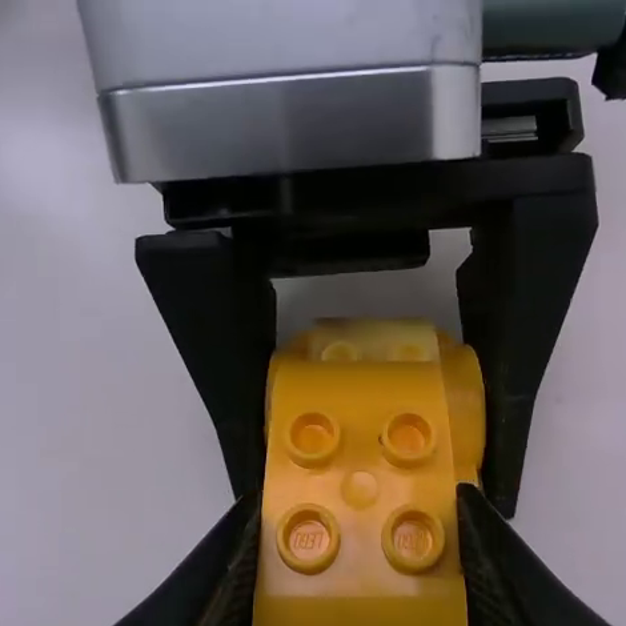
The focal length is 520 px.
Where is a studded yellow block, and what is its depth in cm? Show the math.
Pixel: (376, 425)
Opposite edges: (265, 475), (454, 487)
Apparent size = √((454 − 265)² + (487 − 475)²) = 189 px
Physical size ≈ 3.2 cm
Depth = focal length × physical size ÷ apparent size = 520 × 3.2 ÷ 189 = 8.8 cm
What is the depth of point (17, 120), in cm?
26.6
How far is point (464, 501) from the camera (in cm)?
8.6
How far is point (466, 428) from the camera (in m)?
0.11
